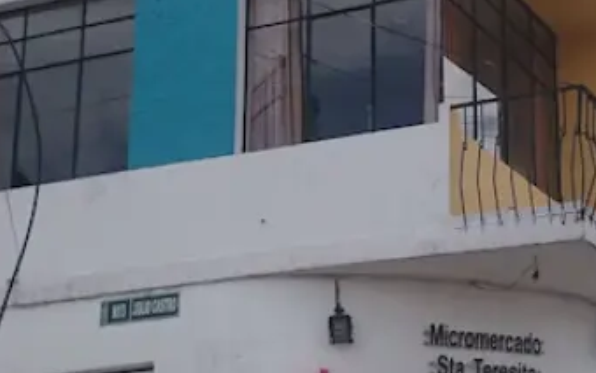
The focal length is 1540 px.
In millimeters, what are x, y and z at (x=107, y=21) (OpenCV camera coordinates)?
(-1749, -1519, 14261)

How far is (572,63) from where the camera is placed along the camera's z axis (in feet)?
50.7

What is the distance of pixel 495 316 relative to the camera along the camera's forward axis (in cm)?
1287

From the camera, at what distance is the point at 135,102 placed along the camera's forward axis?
44.7 ft

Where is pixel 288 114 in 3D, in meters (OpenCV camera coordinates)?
(-0.08, -0.61, 13.15)

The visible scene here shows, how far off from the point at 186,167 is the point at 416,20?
7.60ft

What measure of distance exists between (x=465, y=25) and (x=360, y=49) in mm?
986

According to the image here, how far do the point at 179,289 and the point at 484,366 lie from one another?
2.61 metres

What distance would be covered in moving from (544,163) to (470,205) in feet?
9.19

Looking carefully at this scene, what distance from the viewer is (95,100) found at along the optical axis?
14090 mm

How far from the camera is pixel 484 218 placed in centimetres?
1208

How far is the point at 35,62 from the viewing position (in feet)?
47.8

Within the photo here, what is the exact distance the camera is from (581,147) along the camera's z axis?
13303 mm

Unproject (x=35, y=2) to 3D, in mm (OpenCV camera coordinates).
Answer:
(-2477, -1743, 14692)

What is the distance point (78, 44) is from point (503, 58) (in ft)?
13.0

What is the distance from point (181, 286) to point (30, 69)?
3024 millimetres

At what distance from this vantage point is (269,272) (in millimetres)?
12474

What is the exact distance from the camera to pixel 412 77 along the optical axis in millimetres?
12837
